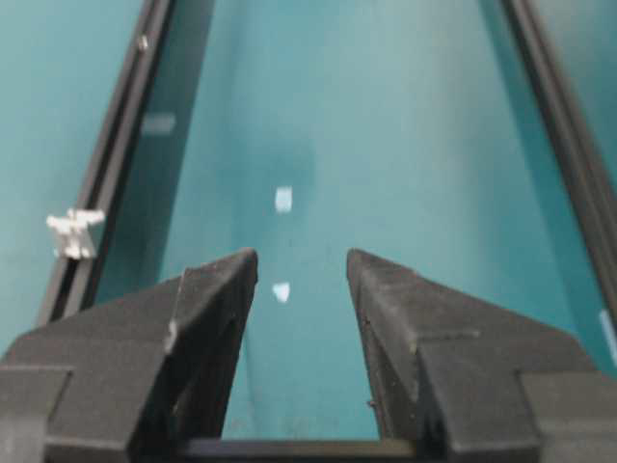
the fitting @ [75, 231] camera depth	31.2 cm.
